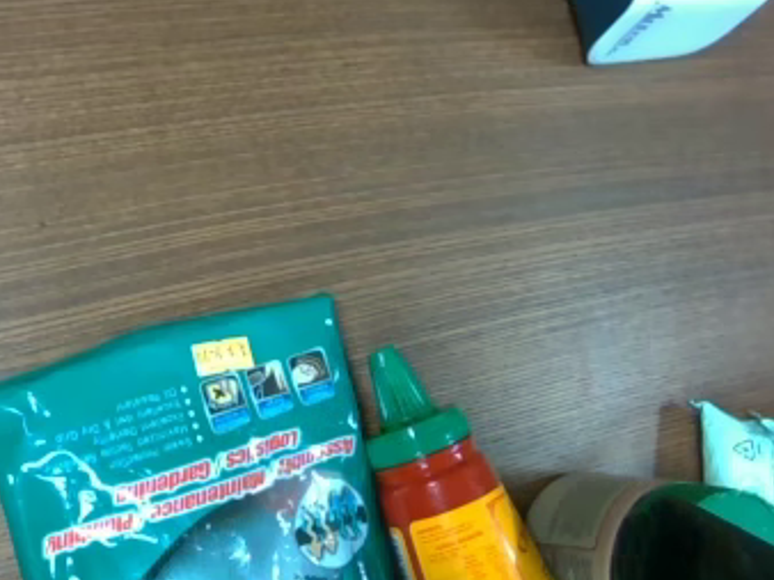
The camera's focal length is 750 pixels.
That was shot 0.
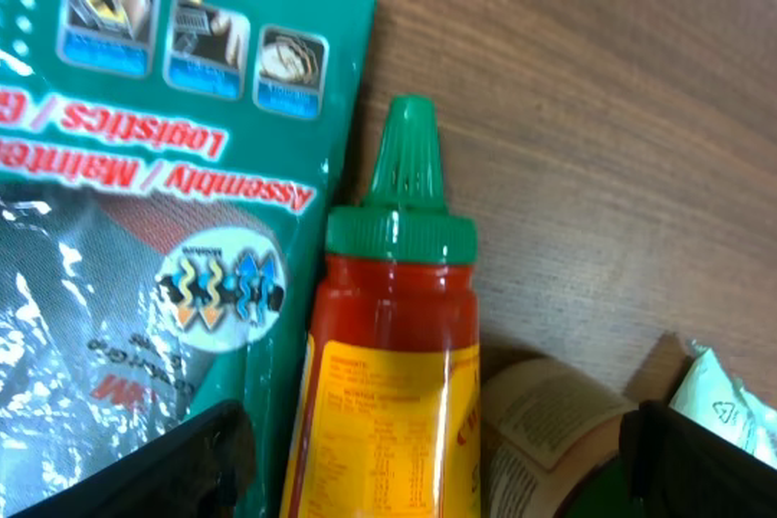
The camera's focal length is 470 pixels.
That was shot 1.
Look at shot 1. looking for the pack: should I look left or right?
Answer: left
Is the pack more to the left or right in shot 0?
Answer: left
